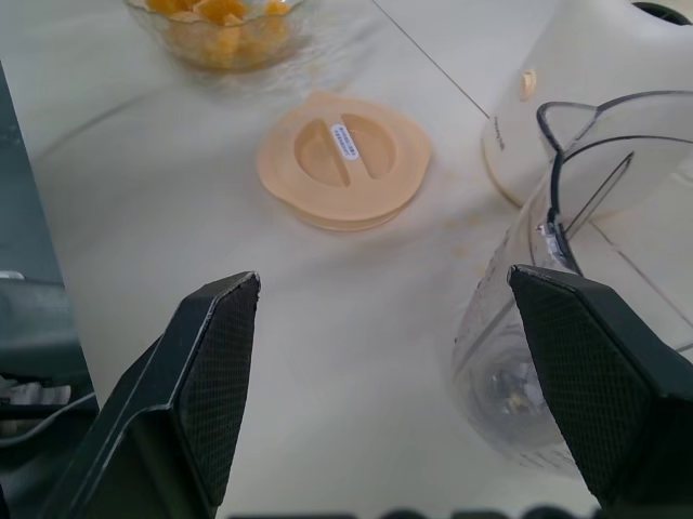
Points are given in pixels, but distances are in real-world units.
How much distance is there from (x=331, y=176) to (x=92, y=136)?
0.21 m

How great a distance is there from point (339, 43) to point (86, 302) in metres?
0.34

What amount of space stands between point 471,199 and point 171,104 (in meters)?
0.28

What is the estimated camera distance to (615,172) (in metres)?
0.18

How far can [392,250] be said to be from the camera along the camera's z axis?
1.060ft

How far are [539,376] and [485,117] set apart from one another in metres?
0.37

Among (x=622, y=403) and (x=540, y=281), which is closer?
(x=622, y=403)

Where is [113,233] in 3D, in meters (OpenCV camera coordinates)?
(-0.170, -0.022, 0.312)

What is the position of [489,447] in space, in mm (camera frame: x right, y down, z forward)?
(89, 112, 259)

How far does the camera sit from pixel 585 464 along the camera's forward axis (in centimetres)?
7.4

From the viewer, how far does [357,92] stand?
40.7cm

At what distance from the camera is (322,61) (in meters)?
0.42

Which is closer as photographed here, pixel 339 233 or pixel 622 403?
pixel 622 403

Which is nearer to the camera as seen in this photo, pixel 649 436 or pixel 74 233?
pixel 649 436

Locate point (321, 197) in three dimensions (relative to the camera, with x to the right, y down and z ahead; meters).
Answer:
(-0.017, -0.049, 0.322)

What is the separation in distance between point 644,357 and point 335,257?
10.18 inches

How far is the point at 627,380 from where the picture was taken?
62mm

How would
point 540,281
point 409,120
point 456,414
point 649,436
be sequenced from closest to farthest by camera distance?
point 649,436 < point 540,281 < point 456,414 < point 409,120

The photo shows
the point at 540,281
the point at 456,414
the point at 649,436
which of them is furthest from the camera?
the point at 456,414

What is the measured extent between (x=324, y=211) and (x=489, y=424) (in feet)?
0.59

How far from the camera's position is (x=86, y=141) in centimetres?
35.3

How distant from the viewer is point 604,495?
0.227 ft

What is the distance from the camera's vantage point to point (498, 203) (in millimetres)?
356
